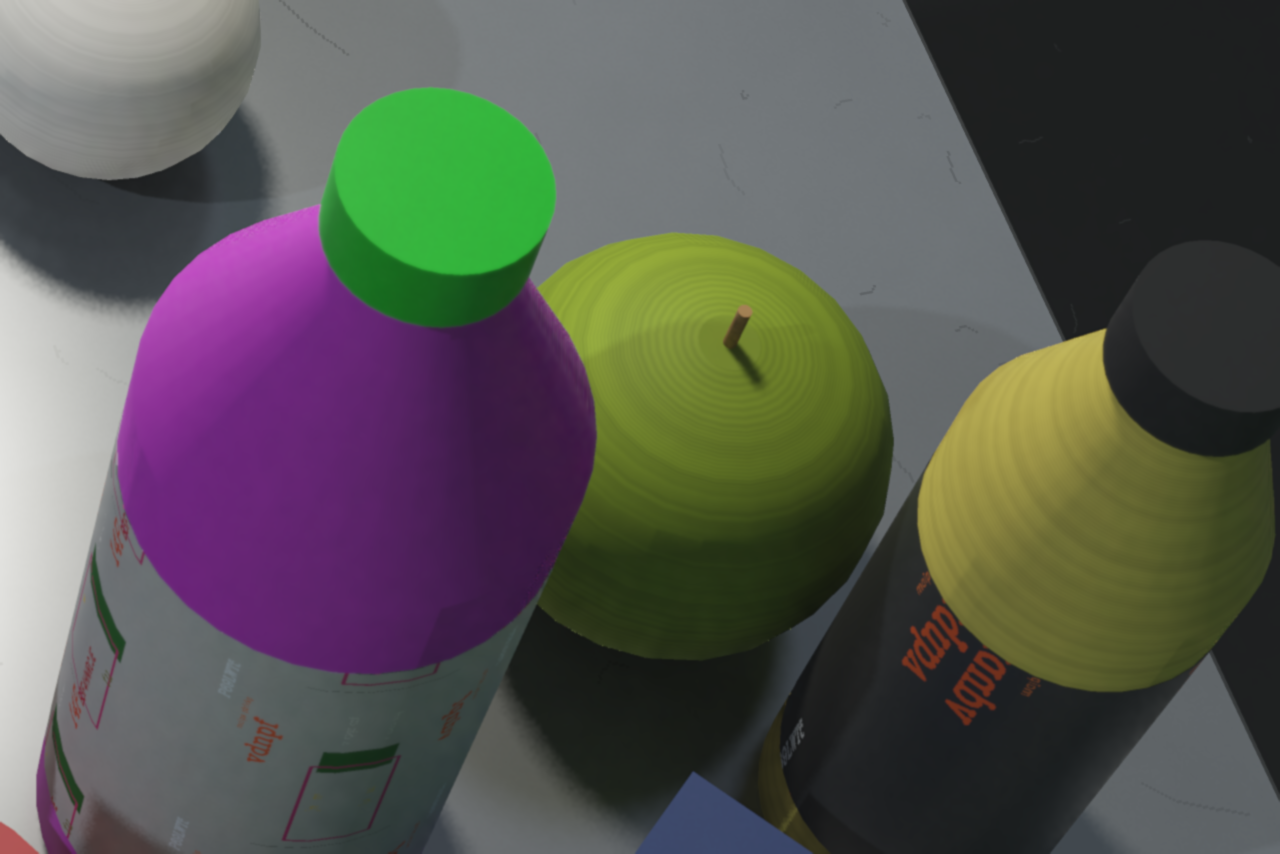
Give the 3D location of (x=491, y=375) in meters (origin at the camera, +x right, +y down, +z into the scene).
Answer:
(-0.020, -0.007, 0.519)

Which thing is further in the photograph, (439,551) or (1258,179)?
(1258,179)

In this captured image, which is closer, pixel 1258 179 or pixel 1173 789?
pixel 1173 789

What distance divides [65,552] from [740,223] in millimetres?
157

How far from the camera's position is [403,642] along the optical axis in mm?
540

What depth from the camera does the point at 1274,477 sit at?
182.0cm

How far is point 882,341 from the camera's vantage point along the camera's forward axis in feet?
2.438

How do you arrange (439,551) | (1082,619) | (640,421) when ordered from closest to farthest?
(439,551)
(1082,619)
(640,421)

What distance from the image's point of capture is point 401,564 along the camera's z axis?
0.527 metres

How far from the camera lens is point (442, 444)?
1.704ft

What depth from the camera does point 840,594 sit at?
27.97 inches

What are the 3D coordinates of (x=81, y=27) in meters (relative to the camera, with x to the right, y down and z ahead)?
(-0.100, -0.072, 0.674)

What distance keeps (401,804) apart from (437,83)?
199 mm

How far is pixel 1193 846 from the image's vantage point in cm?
70.1

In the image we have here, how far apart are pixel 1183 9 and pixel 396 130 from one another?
1505 millimetres

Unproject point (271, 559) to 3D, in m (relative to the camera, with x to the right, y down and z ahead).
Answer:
(-0.052, 0.019, 0.527)

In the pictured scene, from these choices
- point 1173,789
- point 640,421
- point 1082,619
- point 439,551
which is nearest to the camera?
point 439,551

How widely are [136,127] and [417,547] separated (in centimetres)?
18.3

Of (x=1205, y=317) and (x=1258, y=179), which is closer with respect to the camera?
(x=1205, y=317)

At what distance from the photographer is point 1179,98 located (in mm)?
1930

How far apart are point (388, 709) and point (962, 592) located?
96 mm

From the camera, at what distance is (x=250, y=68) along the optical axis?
0.698 metres
